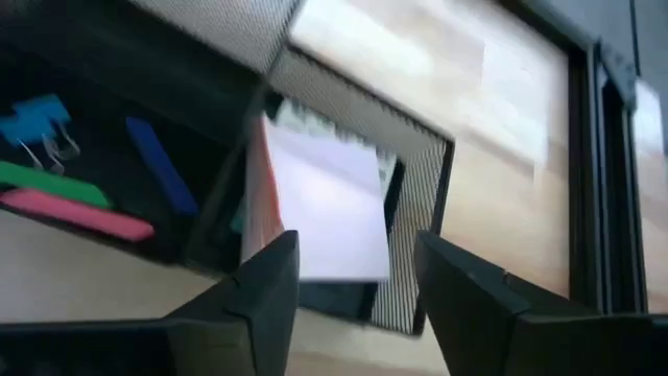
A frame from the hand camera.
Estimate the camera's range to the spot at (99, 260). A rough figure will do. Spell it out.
fifteen centimetres

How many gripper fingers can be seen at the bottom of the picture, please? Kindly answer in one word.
Two

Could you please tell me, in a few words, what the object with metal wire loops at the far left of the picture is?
A blue binder clip

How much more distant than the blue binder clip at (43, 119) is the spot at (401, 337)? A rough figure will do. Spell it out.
six centimetres

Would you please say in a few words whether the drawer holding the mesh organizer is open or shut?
It is open

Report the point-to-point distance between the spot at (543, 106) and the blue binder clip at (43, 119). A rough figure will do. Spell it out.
thirty-seven centimetres

